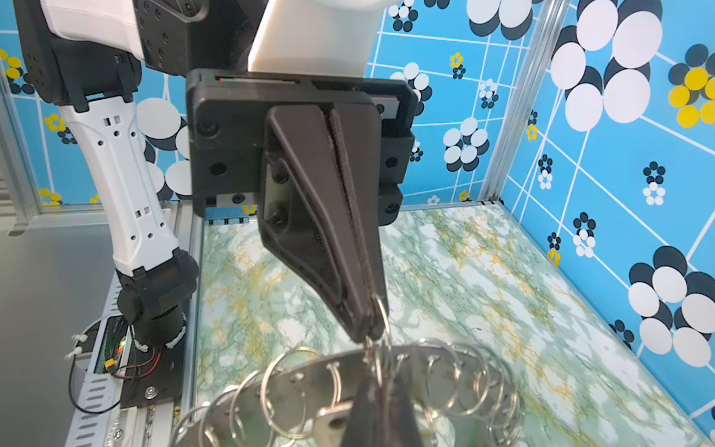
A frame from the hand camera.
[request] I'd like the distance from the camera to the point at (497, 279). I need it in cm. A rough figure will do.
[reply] 80 cm
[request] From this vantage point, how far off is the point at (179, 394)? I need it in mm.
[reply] 552 mm
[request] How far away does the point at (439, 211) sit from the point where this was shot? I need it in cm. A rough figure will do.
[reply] 95 cm
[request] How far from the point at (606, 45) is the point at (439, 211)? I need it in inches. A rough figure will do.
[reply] 18 in
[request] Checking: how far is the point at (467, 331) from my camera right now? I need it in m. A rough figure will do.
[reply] 0.69 m
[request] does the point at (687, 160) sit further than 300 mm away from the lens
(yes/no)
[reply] yes
